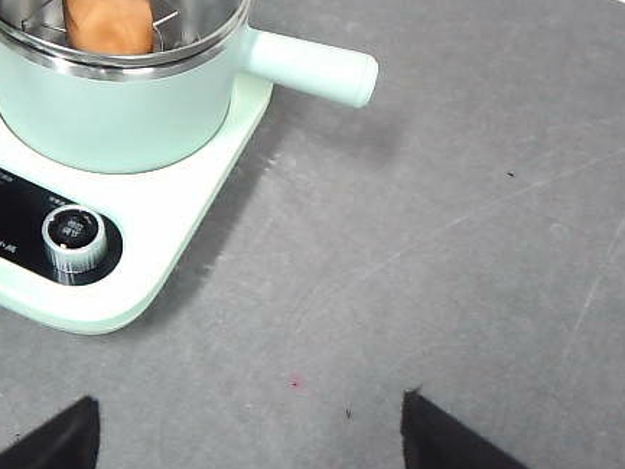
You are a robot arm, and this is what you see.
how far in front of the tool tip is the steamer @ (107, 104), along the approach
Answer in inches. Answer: 9.7in.
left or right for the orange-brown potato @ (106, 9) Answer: Left.
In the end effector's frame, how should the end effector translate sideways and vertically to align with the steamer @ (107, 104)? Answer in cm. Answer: 7.6cm to the left, 2.4cm up.
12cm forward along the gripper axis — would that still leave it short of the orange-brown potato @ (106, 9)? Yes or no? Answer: Yes.
